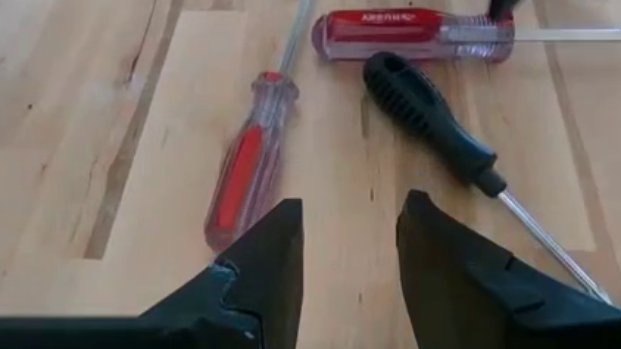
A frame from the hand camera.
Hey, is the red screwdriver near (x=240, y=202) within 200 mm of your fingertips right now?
Yes
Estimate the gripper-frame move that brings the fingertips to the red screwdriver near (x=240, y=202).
39 mm left, then 43 mm down, then 92 mm forward
